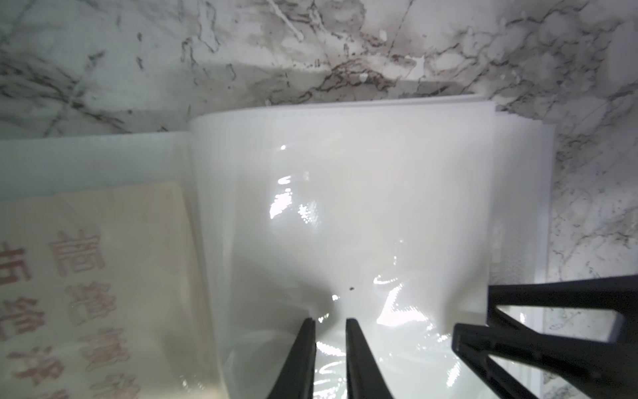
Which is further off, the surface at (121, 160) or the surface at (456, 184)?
The surface at (456, 184) lies farther out.
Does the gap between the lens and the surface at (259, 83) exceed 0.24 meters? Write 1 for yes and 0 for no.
0
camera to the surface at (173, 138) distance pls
The surface at (173, 138) sits about 0.092 meters away.
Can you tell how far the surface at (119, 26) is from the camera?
Close to 0.085 meters.
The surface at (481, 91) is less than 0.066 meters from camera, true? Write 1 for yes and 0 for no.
0
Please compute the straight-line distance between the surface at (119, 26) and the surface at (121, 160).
approx 0.047 meters
